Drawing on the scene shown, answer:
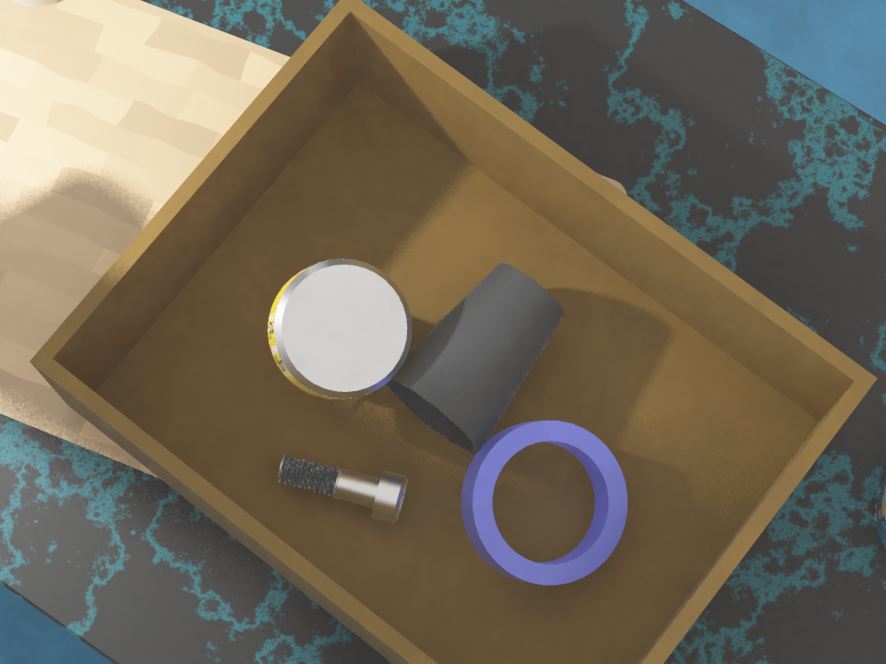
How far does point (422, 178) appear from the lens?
1.33 metres

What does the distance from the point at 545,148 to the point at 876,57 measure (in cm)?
119.0

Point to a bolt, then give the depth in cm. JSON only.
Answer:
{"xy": [347, 485], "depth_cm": 125.7}

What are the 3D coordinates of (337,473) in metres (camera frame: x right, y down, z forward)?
(-0.067, 0.089, 1.264)

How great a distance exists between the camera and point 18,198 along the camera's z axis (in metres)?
1.33

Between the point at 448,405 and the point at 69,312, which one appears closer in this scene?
the point at 448,405

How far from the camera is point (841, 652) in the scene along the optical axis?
4.136 ft

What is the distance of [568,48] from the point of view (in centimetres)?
136.3

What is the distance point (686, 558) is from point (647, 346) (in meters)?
0.14

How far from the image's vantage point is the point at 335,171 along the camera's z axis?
1336 mm

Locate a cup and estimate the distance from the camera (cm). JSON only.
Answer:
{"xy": [478, 357], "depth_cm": 123.0}

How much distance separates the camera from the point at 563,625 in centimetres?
126.0

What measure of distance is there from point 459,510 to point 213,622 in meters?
0.17

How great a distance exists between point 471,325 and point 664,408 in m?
0.15

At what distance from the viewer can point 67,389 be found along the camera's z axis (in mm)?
1179

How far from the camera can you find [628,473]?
4.212 ft

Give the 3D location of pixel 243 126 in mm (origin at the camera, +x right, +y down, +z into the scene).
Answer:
(-122, -125, 1220)
